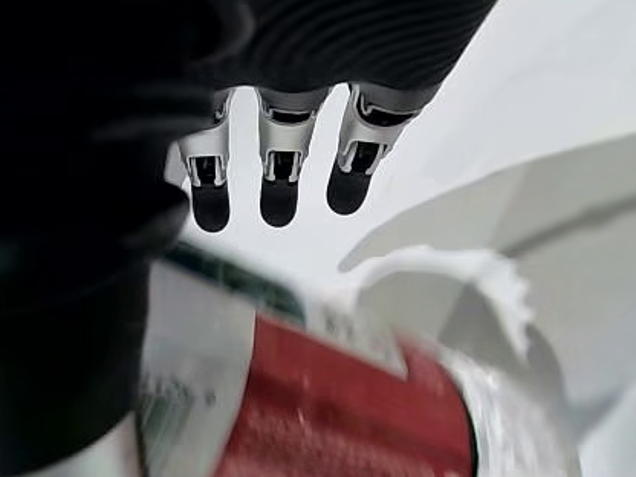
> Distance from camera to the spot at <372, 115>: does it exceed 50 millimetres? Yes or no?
yes
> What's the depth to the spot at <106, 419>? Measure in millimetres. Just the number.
62
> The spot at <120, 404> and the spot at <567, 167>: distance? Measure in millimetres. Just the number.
142
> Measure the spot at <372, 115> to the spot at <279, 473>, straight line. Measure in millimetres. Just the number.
84
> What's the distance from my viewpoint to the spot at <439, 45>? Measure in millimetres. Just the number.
73
